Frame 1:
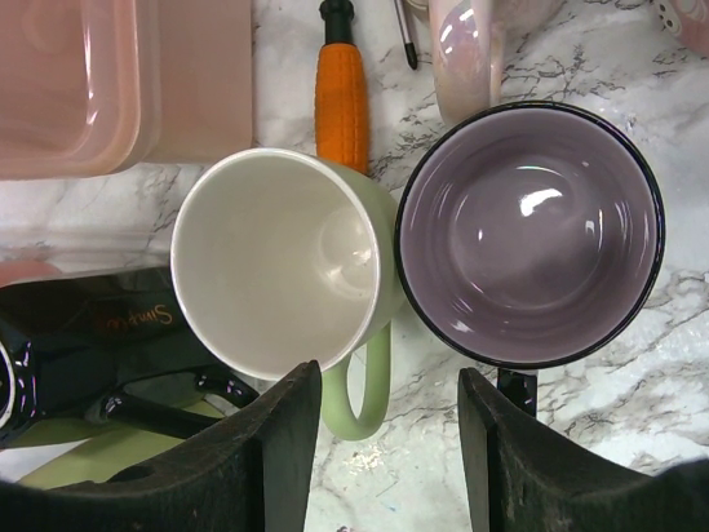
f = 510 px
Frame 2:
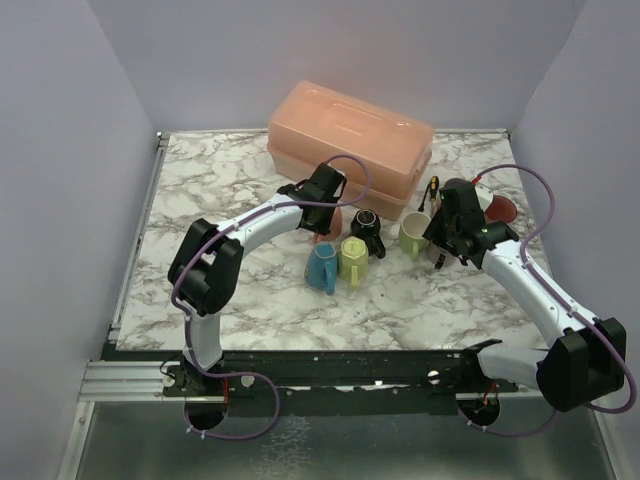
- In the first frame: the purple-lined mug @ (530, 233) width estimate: 0.089 meters
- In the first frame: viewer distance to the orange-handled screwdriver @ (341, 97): 0.239 meters
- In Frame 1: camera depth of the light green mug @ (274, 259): 0.227 meters
